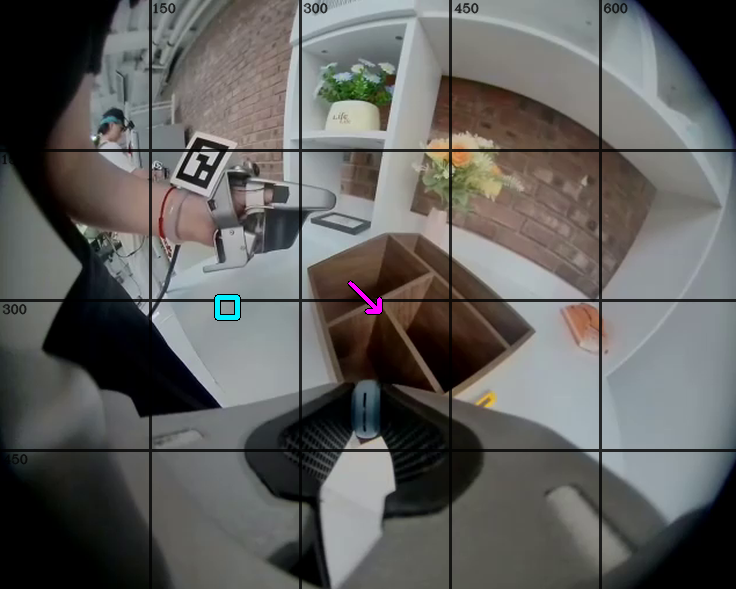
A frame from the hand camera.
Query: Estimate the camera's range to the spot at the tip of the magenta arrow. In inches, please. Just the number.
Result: 6.2
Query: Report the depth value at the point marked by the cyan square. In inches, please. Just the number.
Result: 9.5
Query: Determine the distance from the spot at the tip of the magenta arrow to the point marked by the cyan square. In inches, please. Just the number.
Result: 10.0
